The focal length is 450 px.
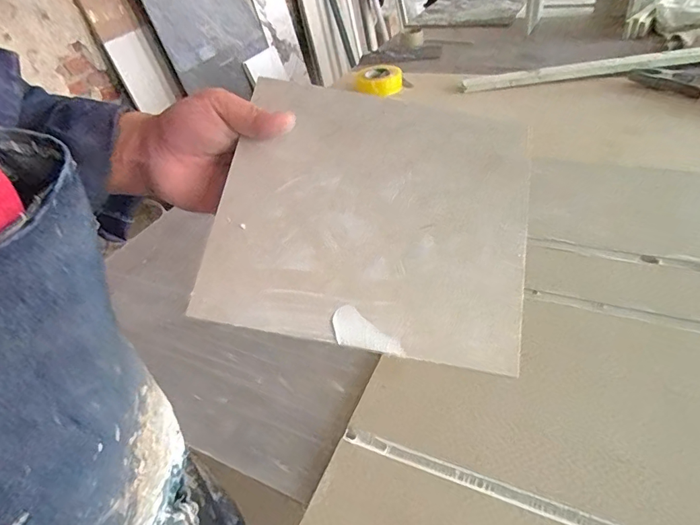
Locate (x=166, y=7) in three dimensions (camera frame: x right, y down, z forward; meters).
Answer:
(-0.742, -1.031, 1.827)

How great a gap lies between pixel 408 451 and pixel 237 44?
2162 mm

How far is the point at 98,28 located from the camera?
167.5 centimetres

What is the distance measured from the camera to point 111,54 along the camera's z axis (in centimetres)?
171.8

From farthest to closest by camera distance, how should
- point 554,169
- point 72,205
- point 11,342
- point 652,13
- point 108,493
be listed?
1. point 652,13
2. point 554,169
3. point 108,493
4. point 72,205
5. point 11,342

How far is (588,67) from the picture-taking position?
3.647 ft

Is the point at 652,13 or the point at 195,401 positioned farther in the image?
the point at 652,13

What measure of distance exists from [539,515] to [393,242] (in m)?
0.289

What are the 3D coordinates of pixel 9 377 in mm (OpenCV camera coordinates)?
(-169, 57, 224)

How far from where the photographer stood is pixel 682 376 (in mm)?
489

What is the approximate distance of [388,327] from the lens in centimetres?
30.4

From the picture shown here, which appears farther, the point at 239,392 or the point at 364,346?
the point at 239,392

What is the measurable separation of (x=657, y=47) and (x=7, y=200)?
1.434 meters

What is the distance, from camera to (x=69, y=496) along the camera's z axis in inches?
10.29

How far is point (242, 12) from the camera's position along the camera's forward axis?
2208 millimetres

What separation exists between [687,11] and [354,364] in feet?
4.524

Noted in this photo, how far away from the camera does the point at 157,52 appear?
1.837 metres

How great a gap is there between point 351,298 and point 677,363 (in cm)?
41.9

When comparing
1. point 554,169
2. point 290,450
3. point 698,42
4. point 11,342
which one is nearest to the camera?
point 11,342

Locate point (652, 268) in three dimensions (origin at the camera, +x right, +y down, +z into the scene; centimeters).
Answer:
(40.9, 0.8, 61.0)

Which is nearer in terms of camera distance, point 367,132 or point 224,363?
point 367,132

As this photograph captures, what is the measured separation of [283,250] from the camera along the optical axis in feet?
1.061

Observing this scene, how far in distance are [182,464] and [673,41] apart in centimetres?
140.5
